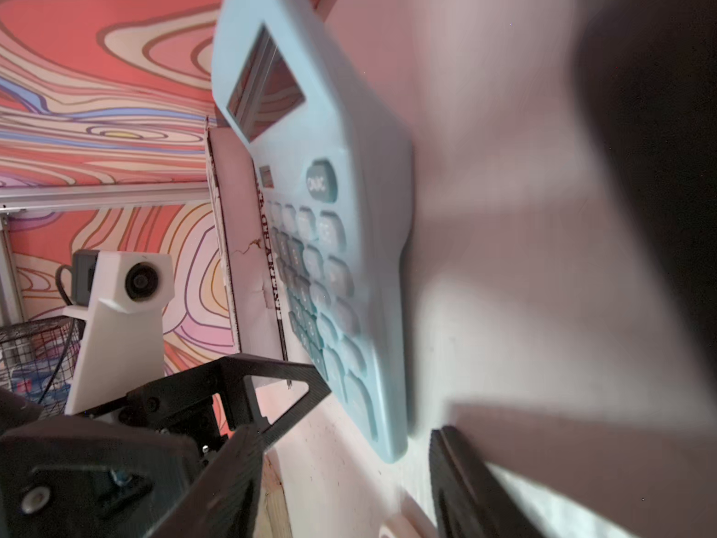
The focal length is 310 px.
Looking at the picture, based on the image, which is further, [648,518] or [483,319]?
[483,319]

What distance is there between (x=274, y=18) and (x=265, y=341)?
0.271 m

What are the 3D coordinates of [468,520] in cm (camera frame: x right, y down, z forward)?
(2.5, 5.4, 7.1)

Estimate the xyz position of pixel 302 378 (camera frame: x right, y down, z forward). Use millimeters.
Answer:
(-37, 66, 199)

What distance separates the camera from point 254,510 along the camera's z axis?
8.7cm

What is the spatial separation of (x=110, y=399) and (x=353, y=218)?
186 mm

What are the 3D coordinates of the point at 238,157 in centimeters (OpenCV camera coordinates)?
(-11.9, -10.2, 30.2)

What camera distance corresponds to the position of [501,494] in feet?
0.219

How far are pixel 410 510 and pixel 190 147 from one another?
17.86 inches

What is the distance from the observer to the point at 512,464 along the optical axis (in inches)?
3.12

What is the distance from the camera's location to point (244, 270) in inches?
11.87

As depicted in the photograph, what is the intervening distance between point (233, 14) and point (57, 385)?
0.602 metres

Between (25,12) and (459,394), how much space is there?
0.285 metres

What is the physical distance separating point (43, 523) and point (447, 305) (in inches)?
6.85

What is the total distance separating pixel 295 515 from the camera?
0.410m

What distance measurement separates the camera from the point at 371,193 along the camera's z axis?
0.283ft

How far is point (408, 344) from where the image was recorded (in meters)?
0.114

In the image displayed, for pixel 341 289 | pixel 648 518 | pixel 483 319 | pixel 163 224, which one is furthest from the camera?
pixel 163 224

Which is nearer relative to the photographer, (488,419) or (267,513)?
(488,419)

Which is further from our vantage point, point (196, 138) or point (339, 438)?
point (196, 138)

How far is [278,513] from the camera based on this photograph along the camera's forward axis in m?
0.475

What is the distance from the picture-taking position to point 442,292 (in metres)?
0.094

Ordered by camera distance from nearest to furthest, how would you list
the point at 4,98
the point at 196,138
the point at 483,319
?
the point at 483,319 < the point at 4,98 < the point at 196,138
